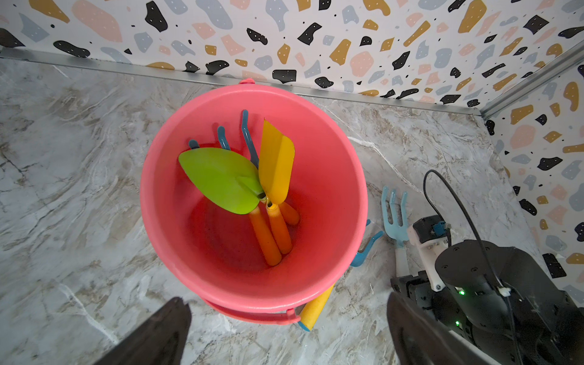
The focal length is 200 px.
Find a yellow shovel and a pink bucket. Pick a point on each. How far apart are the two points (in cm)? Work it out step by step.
Yellow shovel: pixel (276, 164), depth ≈ 22.1 cm
Pink bucket: pixel (353, 176), depth ≈ 22.2 cm
Gap across the image ≈ 8.4 cm
Depth gap = 22.2 − 22.1 = 0.1 cm
Straight-line distance = √(gap across the image² + depth gap²) = √(8.4² + 0.1²) = 8.4 cm
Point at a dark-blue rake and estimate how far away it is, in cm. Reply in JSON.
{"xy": [248, 136], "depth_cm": 25.6}
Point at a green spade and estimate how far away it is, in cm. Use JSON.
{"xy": [221, 179], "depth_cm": 22.5}
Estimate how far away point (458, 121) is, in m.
0.573
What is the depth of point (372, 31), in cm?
39.1
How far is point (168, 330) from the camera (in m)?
0.079
